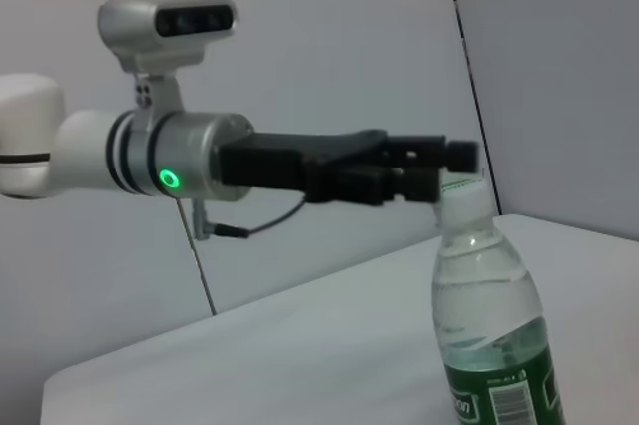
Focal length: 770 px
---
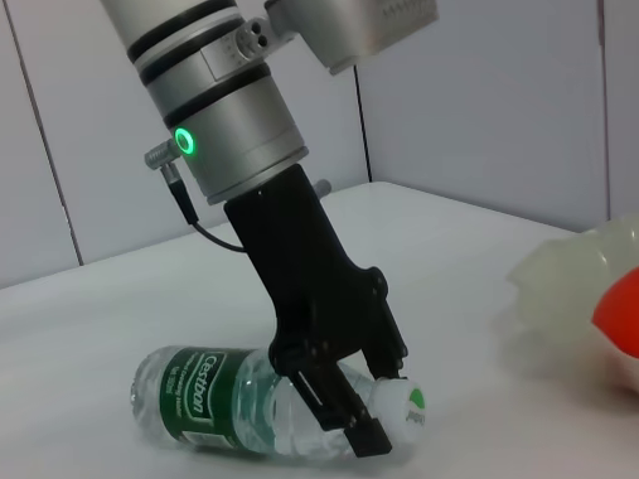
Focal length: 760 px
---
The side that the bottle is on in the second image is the left.
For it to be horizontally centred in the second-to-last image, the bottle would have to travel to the left.
